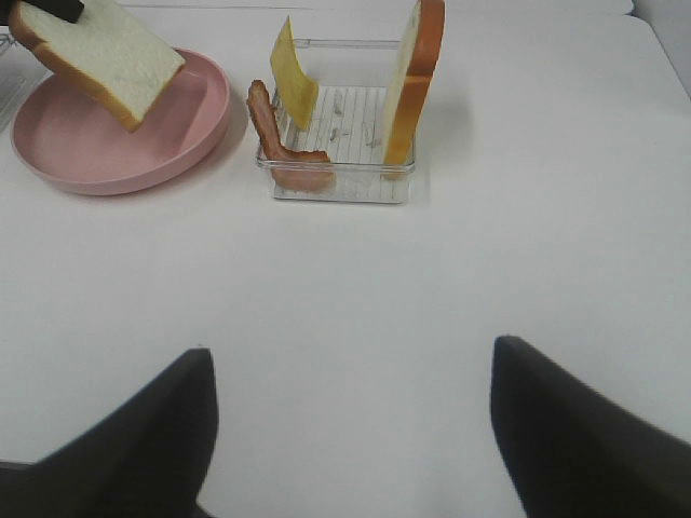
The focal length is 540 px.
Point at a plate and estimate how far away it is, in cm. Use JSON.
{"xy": [109, 151], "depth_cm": 51.8}
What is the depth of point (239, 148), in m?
0.526
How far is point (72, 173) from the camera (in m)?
0.500
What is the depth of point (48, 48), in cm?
41.5
